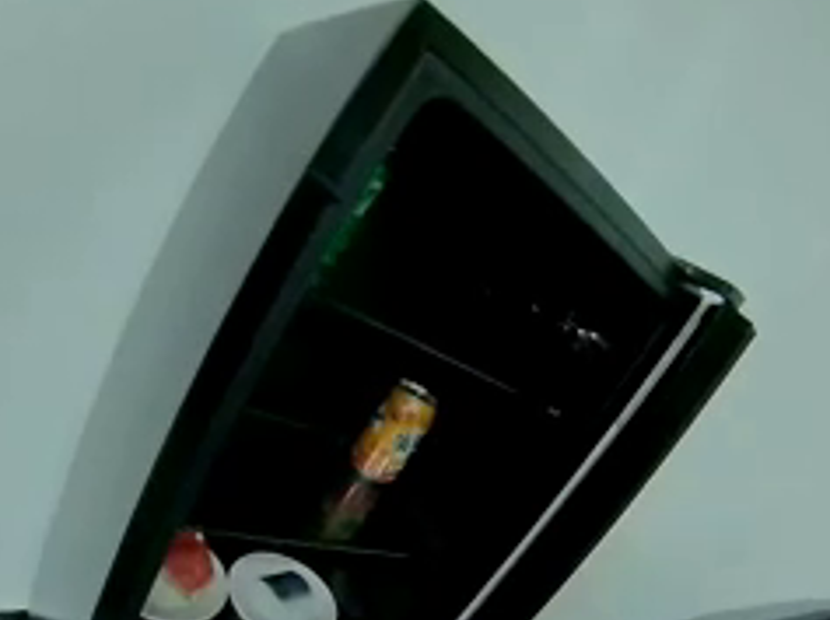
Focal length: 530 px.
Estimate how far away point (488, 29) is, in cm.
56.0
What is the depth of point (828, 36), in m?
0.639
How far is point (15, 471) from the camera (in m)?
0.534
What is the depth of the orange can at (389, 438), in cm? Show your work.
Real size: about 11.6 cm
Endpoints: (364, 478), (422, 390)
Apparent size = sqrt((422 - 364)^2 + (478 - 390)^2) = 105 px
Distance from the camera = focal length * real size / apparent size = 530 * 11.6 / 105 = 58.6 cm
